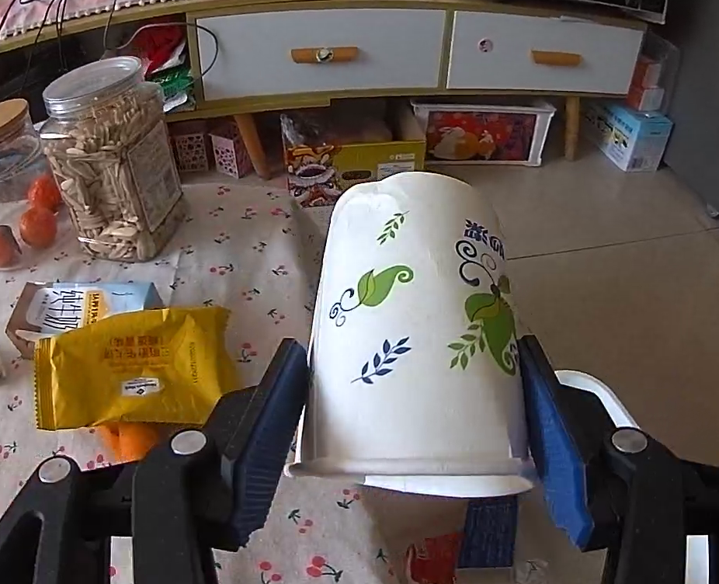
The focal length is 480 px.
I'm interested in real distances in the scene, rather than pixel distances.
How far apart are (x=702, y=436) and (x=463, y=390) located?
703 mm

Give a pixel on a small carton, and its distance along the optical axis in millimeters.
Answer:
[78,309], 294 millimeters

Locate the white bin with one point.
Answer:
(599, 394)

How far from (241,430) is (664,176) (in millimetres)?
1308

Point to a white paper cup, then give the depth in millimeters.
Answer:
(416, 332), 99 millimeters

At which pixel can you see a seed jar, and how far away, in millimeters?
(113, 161), 309 millimeters

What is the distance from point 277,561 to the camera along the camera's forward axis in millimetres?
217

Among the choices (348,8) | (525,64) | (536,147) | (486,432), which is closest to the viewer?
(486,432)

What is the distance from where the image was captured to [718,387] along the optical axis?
2.006 feet

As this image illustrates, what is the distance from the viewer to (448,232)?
0.11m

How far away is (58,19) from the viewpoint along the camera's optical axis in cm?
65.2

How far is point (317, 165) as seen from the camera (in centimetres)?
87.6

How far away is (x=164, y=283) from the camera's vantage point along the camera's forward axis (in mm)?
347

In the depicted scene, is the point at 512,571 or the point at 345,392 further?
the point at 512,571

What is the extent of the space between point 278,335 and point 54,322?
164mm

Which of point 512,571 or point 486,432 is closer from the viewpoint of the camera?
point 486,432

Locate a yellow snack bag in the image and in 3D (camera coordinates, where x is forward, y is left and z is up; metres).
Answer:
[133,367], at (0.261, 0.135, -0.048)

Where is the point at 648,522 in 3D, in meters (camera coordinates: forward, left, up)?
(0.056, -0.041, -0.036)

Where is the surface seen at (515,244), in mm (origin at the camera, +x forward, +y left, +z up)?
(868, -293, 87)

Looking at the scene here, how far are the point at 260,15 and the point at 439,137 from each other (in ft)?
1.55

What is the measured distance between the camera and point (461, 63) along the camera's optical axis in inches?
33.20

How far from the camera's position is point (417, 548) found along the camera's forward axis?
1.417 ft
